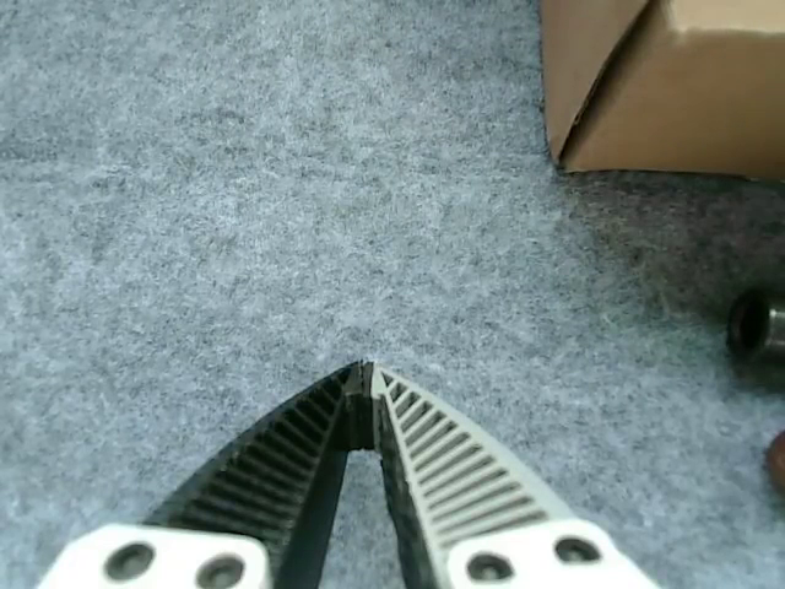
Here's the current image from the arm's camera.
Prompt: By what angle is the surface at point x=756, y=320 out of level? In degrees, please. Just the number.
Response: 89

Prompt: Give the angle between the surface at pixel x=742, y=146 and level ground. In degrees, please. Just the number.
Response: 88

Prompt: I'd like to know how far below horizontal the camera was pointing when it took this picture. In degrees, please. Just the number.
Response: 77

